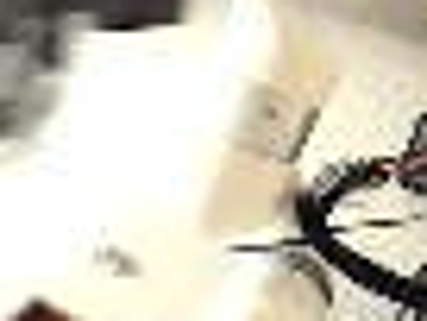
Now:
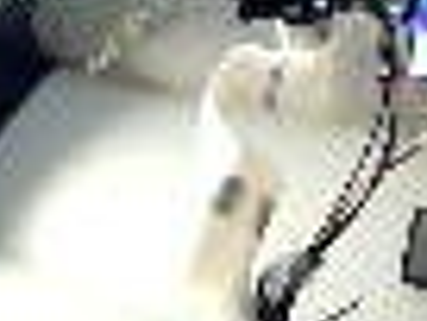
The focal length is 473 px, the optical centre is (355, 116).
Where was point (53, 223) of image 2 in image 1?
[57, 103]
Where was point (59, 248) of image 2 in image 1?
[62, 129]
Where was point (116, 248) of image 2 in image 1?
[120, 131]
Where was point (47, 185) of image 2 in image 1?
[52, 65]
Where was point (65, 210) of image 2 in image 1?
[70, 91]
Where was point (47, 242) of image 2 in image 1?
[50, 122]
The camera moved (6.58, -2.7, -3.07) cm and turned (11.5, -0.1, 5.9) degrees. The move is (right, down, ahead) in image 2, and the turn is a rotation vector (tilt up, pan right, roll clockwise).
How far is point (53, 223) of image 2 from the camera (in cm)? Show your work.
Match in image 1: (57, 103)
Lens distortion: too large to triangulate
Depth ≈ 214.1 cm
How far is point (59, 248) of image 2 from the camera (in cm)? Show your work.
Match in image 1: (62, 129)
Lens distortion: too large to triangulate
Depth ≈ 204.0 cm
